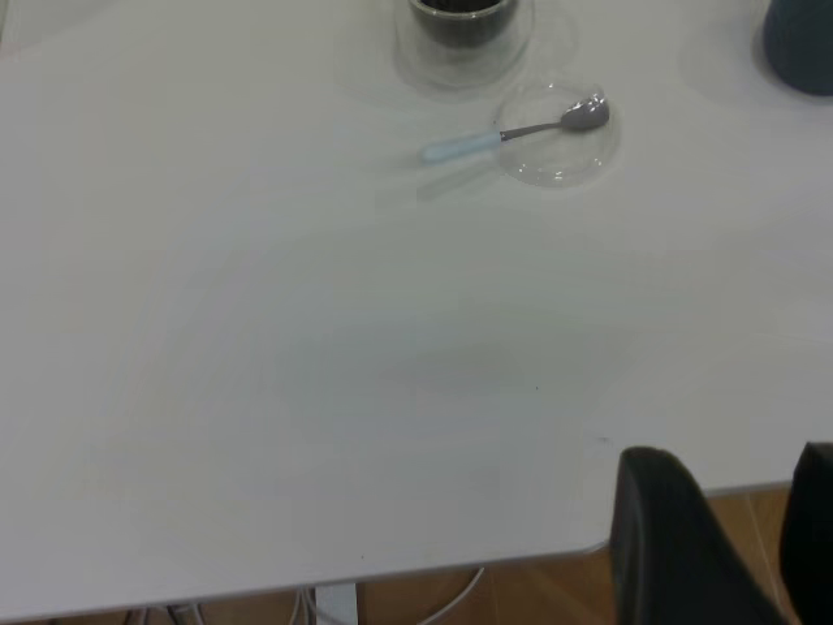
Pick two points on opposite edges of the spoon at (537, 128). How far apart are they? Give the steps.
True size ≈ 13.2 cm
Edge pixels: (429, 163), (609, 106)
Size in pixels = √((609 - 429)² + (163 - 106)²) = 189 px
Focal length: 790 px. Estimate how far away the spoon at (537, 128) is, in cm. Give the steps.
Distance = focal length × true size / size in pixels = 790 × 13.2 / 189 = 55.2 cm
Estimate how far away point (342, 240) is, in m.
0.539
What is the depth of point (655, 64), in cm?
57.8
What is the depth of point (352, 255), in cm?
53.3
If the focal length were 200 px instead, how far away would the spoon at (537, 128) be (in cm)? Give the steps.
Distance = focal length × true size / size in pixels = 200 × 13.2 / 189 = 14.0 cm
